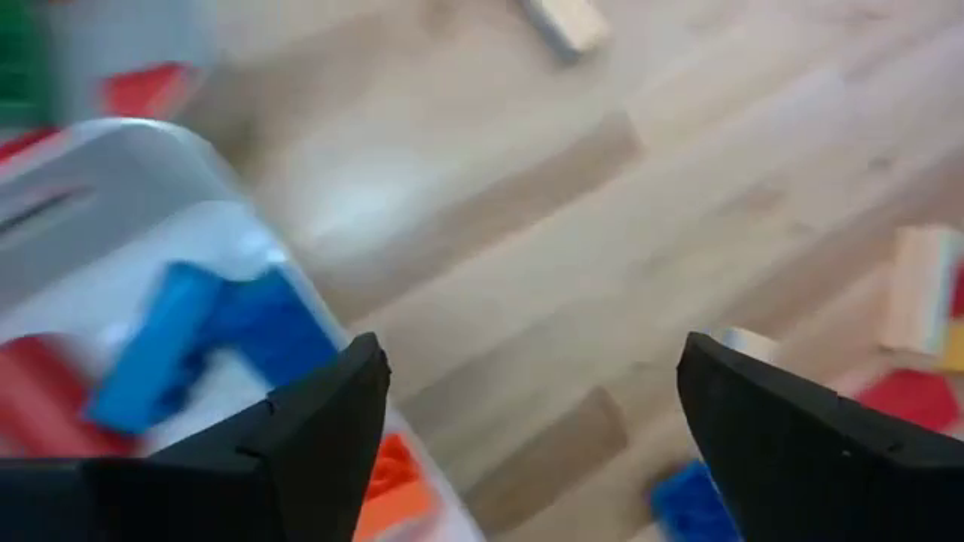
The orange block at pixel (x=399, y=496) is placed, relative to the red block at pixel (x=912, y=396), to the left in this shot.
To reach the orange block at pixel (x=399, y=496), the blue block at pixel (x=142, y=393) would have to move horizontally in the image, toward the right.
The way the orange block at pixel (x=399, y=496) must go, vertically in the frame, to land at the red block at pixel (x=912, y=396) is up.
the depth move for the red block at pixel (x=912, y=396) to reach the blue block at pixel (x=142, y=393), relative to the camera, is closer
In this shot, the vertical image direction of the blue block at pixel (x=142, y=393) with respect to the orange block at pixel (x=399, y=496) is up.
